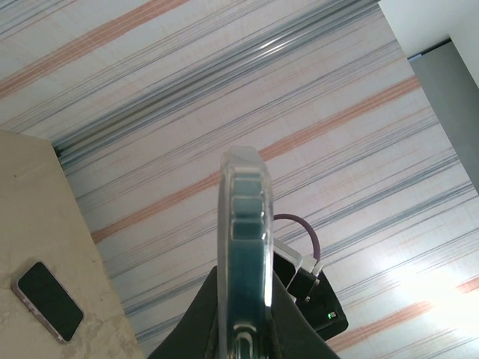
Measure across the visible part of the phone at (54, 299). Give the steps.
True span ≈ 6.8 cm
Edge pixels: (35, 316), (65, 291)
Span in the image = sqrt((65 - 35)^2 + (316 - 291)^2) = 39 px
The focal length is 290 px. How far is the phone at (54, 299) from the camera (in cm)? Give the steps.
Depth = focal length * true span / span in the image = 290 * 6.8 / 39 = 50.6 cm
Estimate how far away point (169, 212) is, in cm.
79.2
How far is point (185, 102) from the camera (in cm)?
79.5
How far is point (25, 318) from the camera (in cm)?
47.5
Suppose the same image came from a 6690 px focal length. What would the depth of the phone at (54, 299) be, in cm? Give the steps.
Depth = focal length * true span / span in the image = 6690 * 6.8 / 39 = 1166.5 cm
